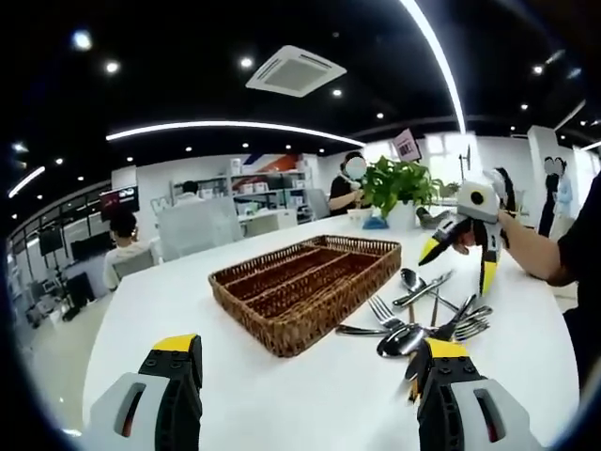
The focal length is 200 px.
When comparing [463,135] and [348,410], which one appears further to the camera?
[463,135]

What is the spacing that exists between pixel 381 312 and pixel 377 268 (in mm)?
83

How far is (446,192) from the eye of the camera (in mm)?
3028

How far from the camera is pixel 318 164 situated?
5.728 m

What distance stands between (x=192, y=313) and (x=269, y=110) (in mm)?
3612

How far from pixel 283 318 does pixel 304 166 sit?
554.1cm

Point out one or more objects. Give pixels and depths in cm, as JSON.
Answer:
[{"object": "potted green plant", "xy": [399, 183], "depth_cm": 68.4}, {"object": "brown wicker cutlery tray", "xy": [305, 287], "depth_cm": 32.4}, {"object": "white table", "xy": [282, 404], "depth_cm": 13.3}]

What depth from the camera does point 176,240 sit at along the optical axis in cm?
81.9

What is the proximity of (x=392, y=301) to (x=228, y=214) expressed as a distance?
37.68 inches

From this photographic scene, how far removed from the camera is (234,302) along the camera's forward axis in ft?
0.836

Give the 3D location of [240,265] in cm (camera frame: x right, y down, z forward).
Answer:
(-15.3, 4.6, 41.0)

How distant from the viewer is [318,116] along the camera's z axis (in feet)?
11.102

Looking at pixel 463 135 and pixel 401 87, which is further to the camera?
pixel 463 135

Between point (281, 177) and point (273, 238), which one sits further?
point (281, 177)

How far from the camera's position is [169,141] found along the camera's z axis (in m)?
2.924

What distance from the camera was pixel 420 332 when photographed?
19.1 centimetres

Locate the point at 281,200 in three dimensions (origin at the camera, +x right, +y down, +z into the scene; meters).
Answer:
(-0.636, -0.914, 4.082)

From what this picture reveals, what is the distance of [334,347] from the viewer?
209 millimetres
